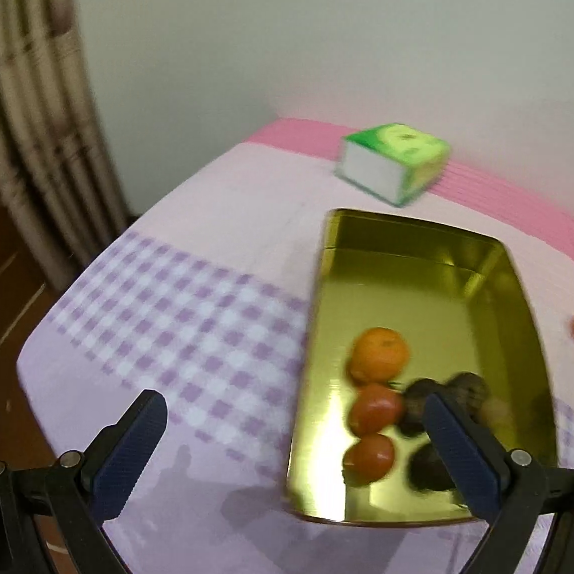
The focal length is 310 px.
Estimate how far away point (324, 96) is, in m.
0.469
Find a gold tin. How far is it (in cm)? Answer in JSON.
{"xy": [446, 287], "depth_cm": 27.0}
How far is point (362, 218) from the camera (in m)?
0.260
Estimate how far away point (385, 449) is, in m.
0.161
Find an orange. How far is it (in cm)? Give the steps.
Location: (379, 355)
Edge pixels: (352, 350), (405, 364)
Apparent span = √((405 − 352)² + (364 − 350)²) = 55 px
Real span ≈ 3.7 cm
Distance from the camera = focal length × real span ÷ apparent span = 310 × 3.7 ÷ 55 = 20.9 cm
